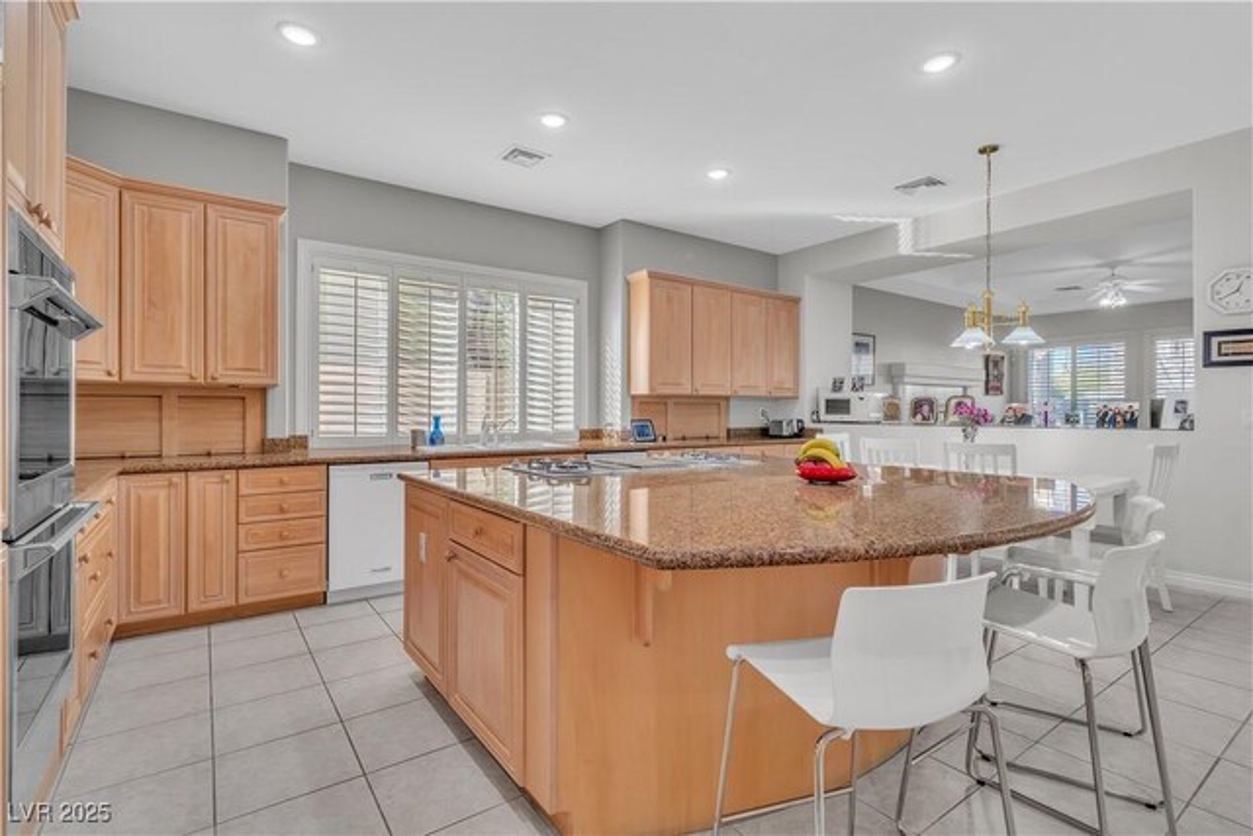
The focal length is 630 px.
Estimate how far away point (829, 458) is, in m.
2.287
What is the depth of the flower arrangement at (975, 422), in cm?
473.4
